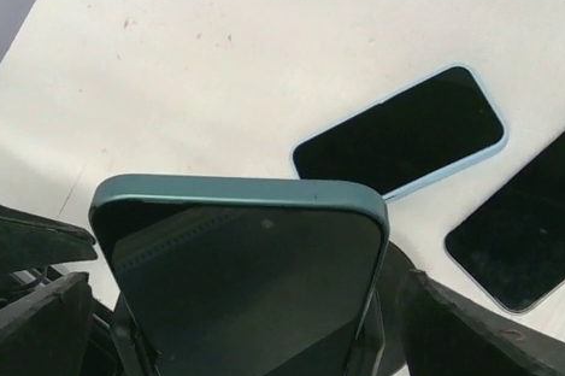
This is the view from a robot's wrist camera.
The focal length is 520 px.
the teal-edged phone at (245,256) camera distance - 5.4 in
